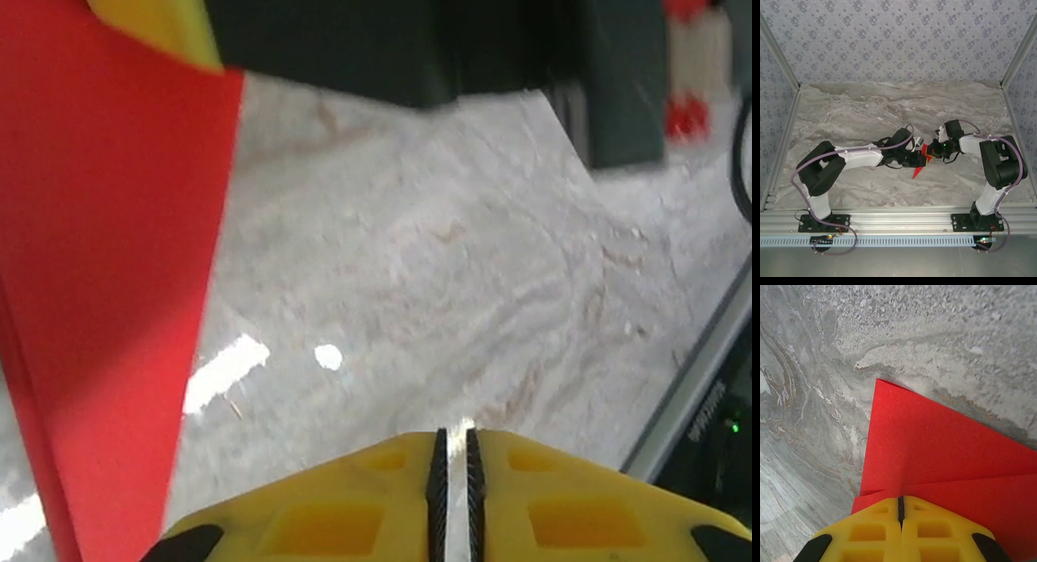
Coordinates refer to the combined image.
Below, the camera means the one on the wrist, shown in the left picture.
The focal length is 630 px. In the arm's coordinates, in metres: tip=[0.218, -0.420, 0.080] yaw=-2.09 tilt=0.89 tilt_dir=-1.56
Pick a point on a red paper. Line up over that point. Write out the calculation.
Red paper: at (91, 244)
Where the gripper would land: (238, 378)
Gap right in the image ≈ -0.029 m
Gap up in the image ≈ 0.032 m
Image right, in the arm's axes = (cos(yaw), sin(yaw)) = (cos(-2.09), sin(-2.09)) = (-0.496, -0.868)
Image up, in the arm's axes = (-sin(yaw), cos(yaw)) = (0.868, -0.496)
Move = gap right * image right + gap up * image up = -0.029 * (-0.496, -0.868) + 0.032 * (0.868, -0.496) = (0.042, 0.009) m
New position = tip + move = (0.218, -0.420) + (0.042, 0.009) = (0.260, -0.411) m
Distance to move = sqrt(0.042^2 + 0.009^2) = 0.043 m
Lined up before moving (within 0.02 m)? 0.043 >= 0.02, so no
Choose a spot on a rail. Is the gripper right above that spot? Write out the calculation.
Rail: at (728, 323)
Where the gripper would land: (238, 378)
Gap right in the image ≈ 0.301 m
Gap up in the image ≈ -0.031 m (measured in the arm's xy plane; from this camera angle, the point appears above the landing spot)
Image right, in the arm's axes = (cos(yaw), sin(yaw)) = (cos(-2.09), sin(-2.09)) = (-0.496, -0.868)
Image up, in the arm's axes = (-sin(yaw), cos(yaw)) = (0.868, -0.496)
Move = gap right * image right + gap up * image up = 0.301 * (-0.496, -0.868) + (-0.031) * (0.868, -0.496) = (-0.176, -0.246) m
New position = tip + move = (0.218, -0.420) + (-0.176, -0.246) = (0.042, -0.666) m
Distance to move = sqrt((-0.176)^2 + (-0.246)^2) = 0.302 m
Lined up (within 0.02 m)? 0.302 >= 0.02, so no
